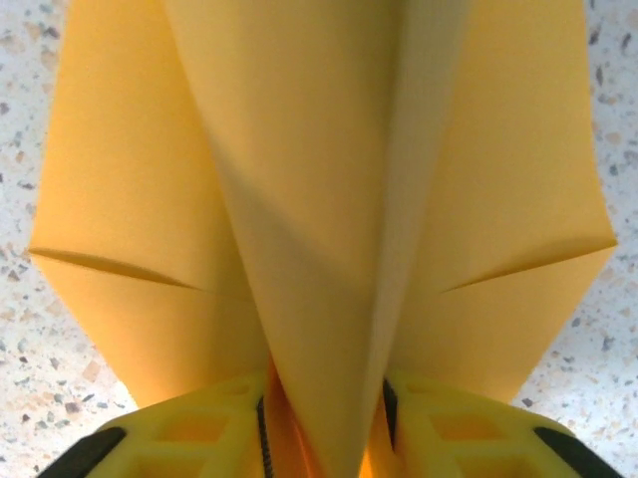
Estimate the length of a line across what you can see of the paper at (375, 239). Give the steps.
Actual size: about 12.3 cm
Edges: (32, 239), (613, 239)
Size in pixels = 613 - 32 = 581 px
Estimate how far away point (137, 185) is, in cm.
7.9
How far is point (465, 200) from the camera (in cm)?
8.1
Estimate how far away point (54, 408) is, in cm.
9.3
